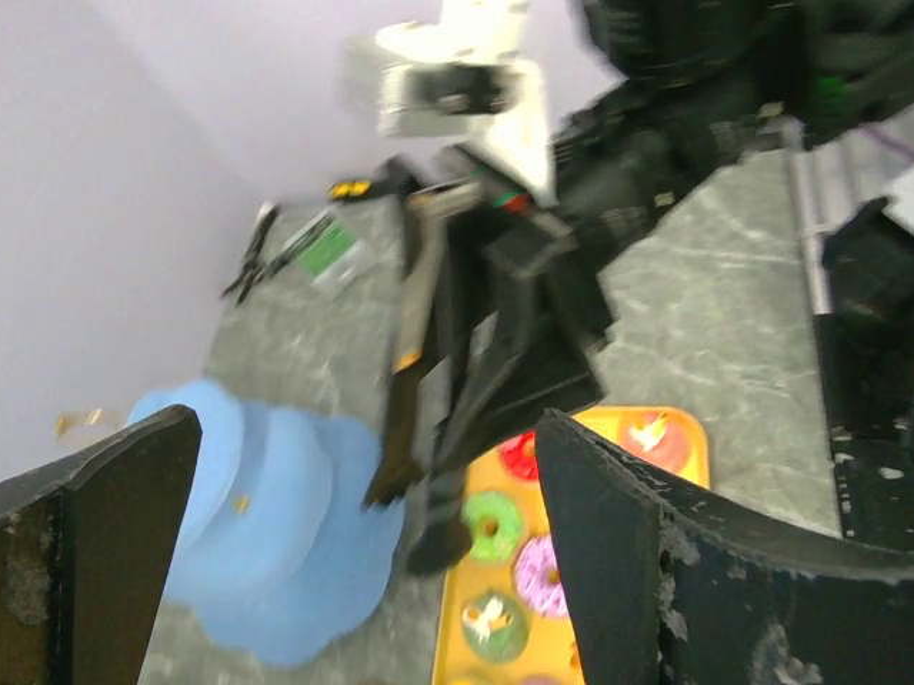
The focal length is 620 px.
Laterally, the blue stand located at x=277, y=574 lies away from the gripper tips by 89 millimeters to the left.
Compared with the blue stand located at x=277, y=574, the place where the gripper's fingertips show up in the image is higher.
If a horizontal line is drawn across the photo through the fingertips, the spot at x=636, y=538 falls below it.
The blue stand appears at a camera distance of 525 millimeters.
